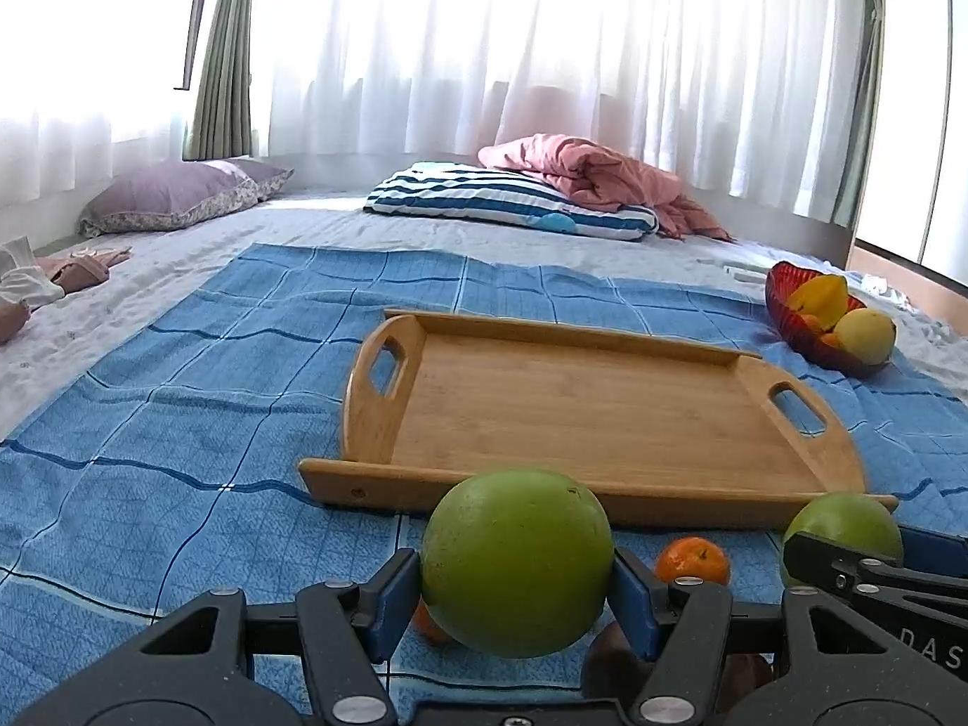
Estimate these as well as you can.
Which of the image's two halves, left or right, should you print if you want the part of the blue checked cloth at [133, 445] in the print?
left
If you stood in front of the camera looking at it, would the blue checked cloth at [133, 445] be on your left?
no
